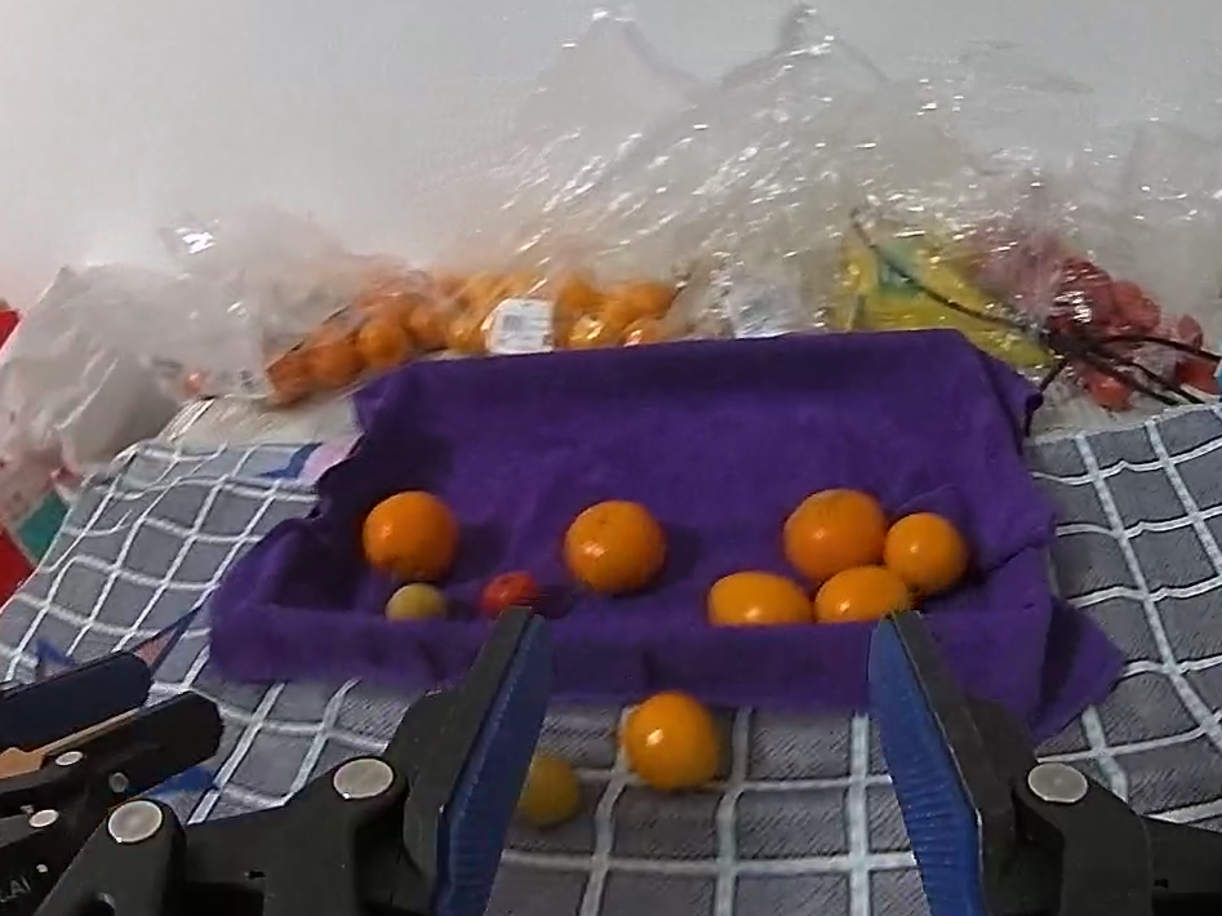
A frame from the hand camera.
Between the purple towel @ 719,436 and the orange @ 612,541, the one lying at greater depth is the purple towel.
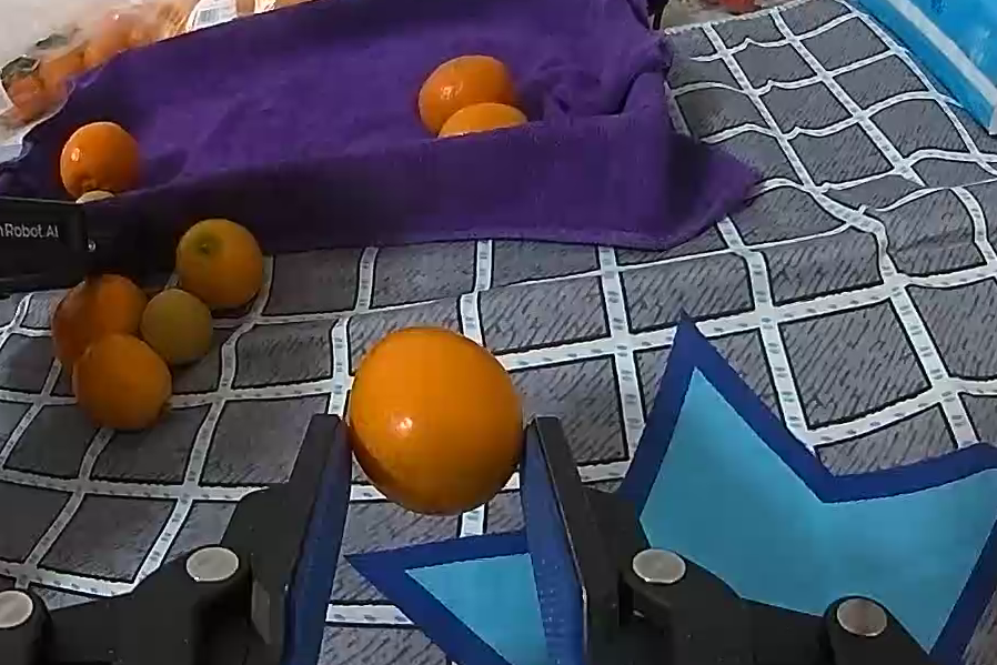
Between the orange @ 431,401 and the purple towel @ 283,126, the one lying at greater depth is the purple towel.
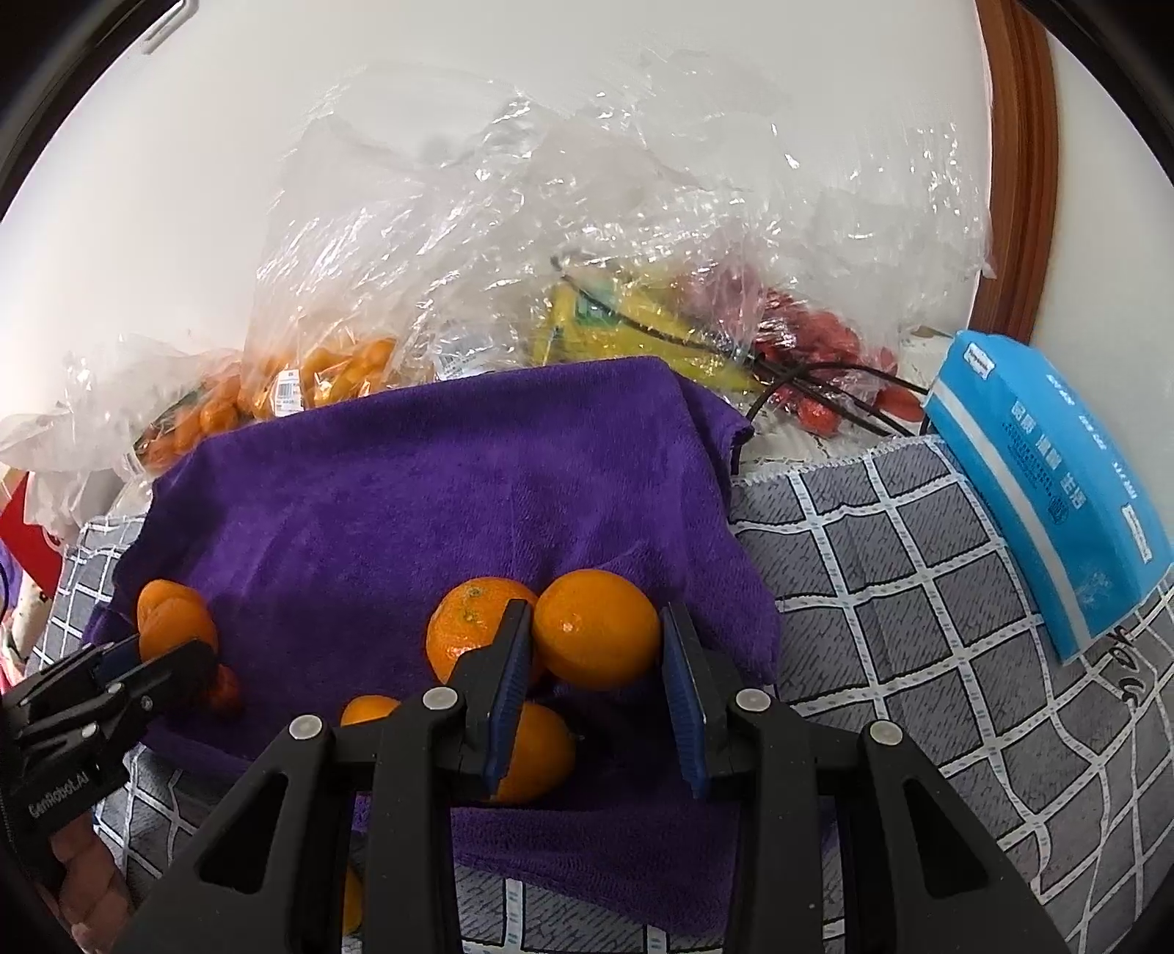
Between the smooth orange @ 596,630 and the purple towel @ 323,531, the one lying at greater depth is the purple towel.
